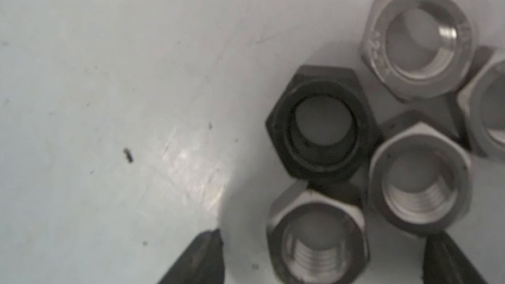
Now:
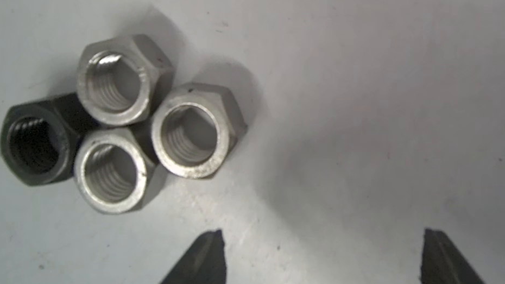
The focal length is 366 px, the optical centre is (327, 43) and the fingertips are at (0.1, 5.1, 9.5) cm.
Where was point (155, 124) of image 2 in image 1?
[474, 97]
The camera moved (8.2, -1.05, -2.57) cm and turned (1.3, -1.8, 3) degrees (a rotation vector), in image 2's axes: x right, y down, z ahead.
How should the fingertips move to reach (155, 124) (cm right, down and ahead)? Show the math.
Same point in image 1: (474, 97)
Lens distortion: small
Corrected for the turn = (474, 97) rotated by (-1.3, 1.8, -3) degrees = (491, 98)
Shift in x = 491 − 155 = 336 px
Pixels from centre = 491 − 327 = 164 px
Depth = (focal length × move right − pixels from centre × move ahead) / shift = (366 × 8.2 − 164 × (-2.57)) / 336 = (3001.2 − (-421.48)) / 336 = 3422.68 / 336 = 10.2 cm
Right of the camera ≈ -4.8 cm
Down from the camera ≈ 2.1 cm
From the fingertips = (right, down, depth) − fingertips = (-4.8, 2.1, 10.2) − (0.1, 5.1, 9.5) = (-4.9, -3.0, 0.7) cm
Between the fingers? no
